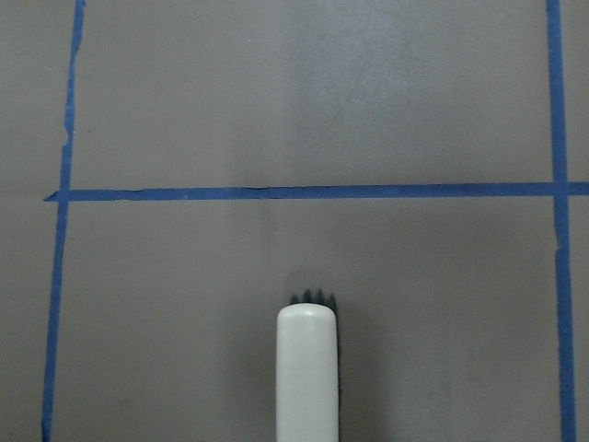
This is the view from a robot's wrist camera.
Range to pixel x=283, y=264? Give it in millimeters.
336 mm.
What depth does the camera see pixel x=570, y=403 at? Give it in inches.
I'd estimate 11.6 in.
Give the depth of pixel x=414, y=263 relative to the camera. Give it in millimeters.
Depth: 321 mm.
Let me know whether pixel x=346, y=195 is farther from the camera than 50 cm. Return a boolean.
False
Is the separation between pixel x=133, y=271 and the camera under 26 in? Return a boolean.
True
